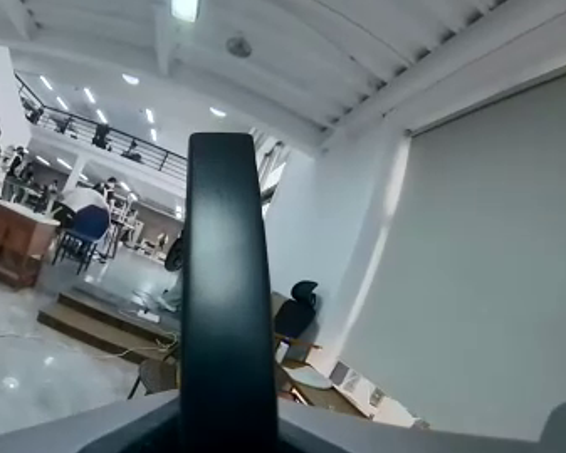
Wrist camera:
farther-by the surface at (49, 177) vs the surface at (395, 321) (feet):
6.6
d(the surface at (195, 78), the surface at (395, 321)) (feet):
9.5
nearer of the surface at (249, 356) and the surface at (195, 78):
surface at (249, 356)
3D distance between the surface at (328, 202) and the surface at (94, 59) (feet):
9.6
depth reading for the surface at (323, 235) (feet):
7.6
